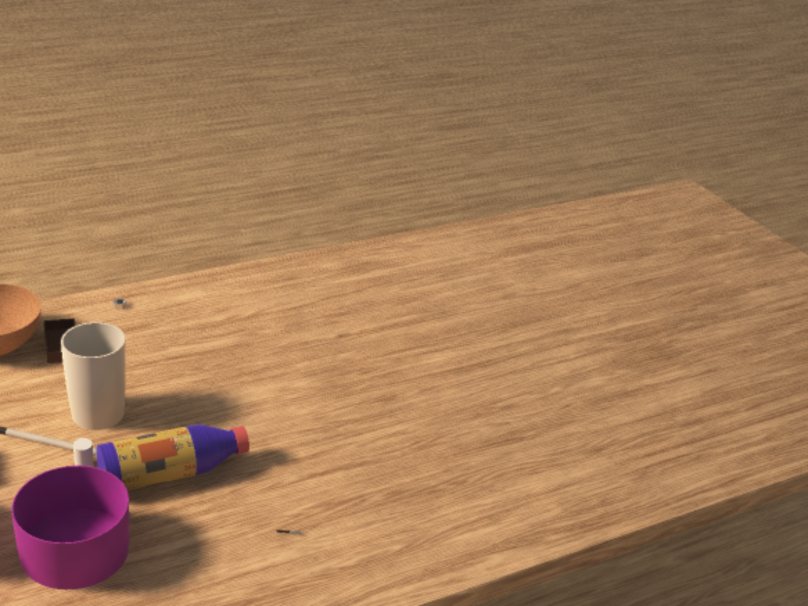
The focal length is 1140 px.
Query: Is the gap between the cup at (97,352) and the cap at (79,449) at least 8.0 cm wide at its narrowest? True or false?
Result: false
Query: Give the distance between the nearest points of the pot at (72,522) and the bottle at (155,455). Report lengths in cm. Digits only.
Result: 1.6
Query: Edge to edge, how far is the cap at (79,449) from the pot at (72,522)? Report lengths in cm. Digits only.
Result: 6.4
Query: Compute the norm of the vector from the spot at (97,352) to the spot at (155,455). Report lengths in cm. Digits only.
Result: 18.0
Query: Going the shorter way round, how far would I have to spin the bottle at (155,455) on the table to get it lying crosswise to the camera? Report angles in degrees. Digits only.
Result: 26
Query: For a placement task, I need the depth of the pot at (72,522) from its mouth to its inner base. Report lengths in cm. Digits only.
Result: 5.7
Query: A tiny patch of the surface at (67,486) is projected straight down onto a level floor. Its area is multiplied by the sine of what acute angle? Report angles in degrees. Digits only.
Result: 1
